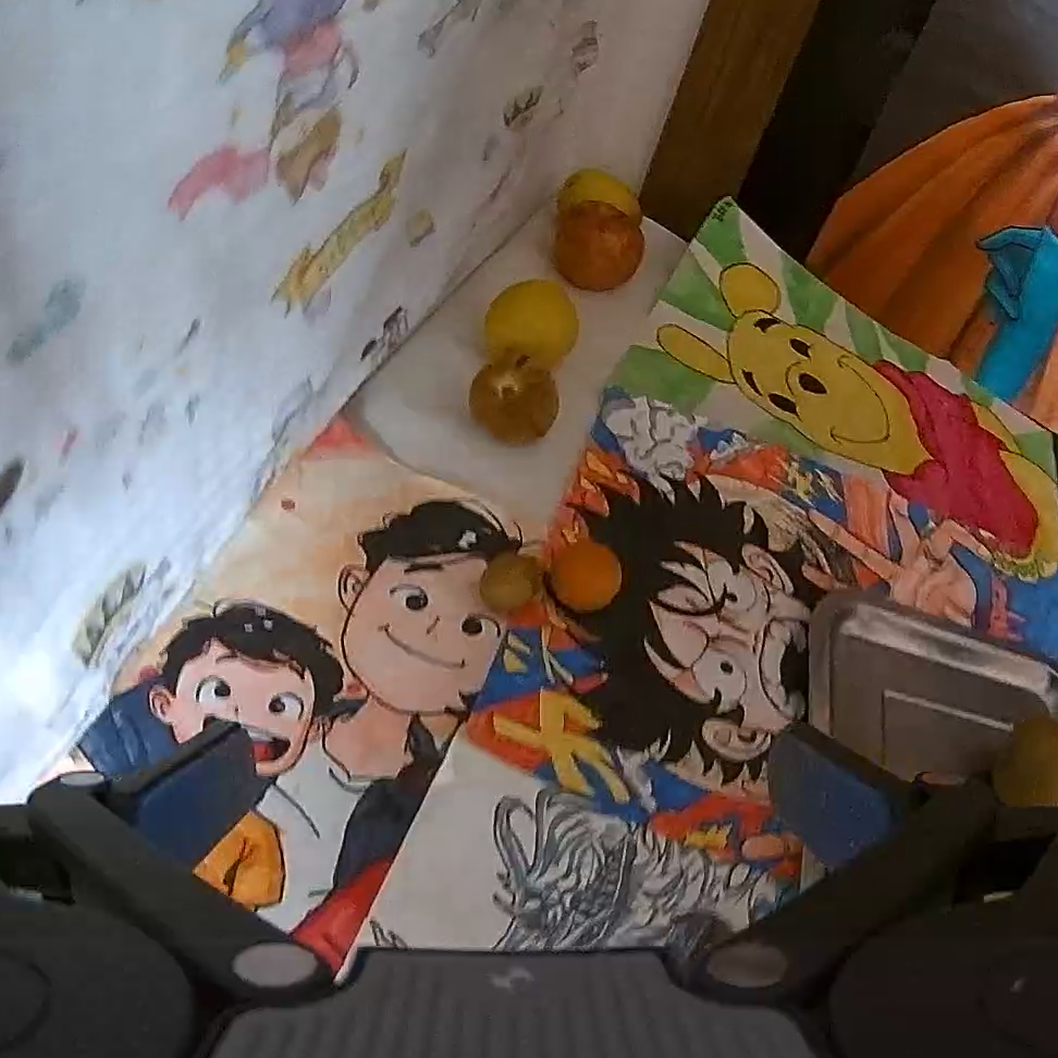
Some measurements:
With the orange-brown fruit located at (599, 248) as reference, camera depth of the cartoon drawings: closer.
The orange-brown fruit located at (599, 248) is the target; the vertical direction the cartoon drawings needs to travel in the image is up.
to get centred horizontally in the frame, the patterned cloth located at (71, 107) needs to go right.
